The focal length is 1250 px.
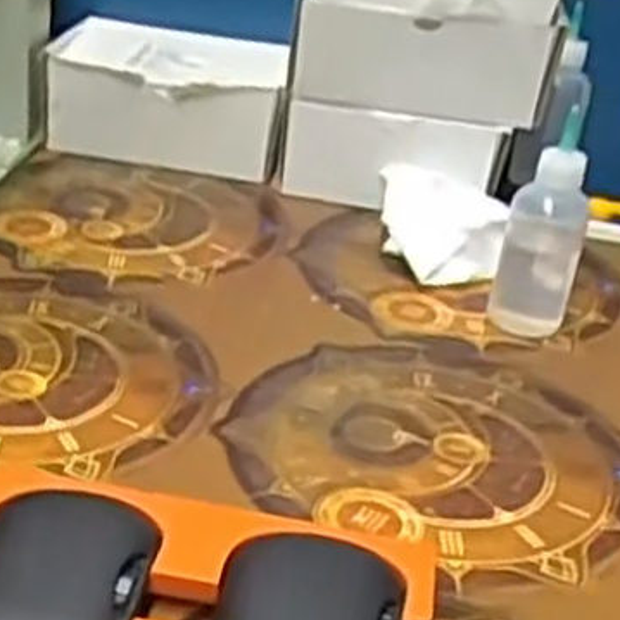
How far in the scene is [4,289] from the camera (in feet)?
1.88

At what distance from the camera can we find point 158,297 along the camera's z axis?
1.914 ft

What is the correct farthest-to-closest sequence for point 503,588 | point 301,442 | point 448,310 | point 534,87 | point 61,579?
point 534,87, point 448,310, point 301,442, point 503,588, point 61,579

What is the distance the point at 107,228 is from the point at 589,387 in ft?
0.84

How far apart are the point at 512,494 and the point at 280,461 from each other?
88mm

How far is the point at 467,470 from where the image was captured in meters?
0.49

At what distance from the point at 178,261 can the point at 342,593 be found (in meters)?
0.27

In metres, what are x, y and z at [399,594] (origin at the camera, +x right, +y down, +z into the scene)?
(0.028, 0.090, 0.390)

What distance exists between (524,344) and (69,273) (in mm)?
216

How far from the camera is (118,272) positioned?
60.5 centimetres

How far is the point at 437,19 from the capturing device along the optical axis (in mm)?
663

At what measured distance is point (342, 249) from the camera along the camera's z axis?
655 millimetres

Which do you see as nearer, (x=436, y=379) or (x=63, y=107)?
(x=436, y=379)

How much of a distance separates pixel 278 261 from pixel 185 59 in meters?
0.17

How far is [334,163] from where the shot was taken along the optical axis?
0.70m

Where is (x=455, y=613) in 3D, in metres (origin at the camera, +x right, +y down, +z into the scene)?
(0.048, 0.101, 0.412)

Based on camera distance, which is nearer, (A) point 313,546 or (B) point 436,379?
(A) point 313,546

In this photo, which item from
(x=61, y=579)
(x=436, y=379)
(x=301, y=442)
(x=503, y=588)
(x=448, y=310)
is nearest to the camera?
(x=61, y=579)

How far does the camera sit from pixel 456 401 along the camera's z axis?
1.757ft

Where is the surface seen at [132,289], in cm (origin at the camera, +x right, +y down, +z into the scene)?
(-8.4, -1.0, 59.0)

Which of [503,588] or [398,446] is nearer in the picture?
[503,588]

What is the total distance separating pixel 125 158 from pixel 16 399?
0.28 meters

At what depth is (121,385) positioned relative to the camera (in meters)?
0.51
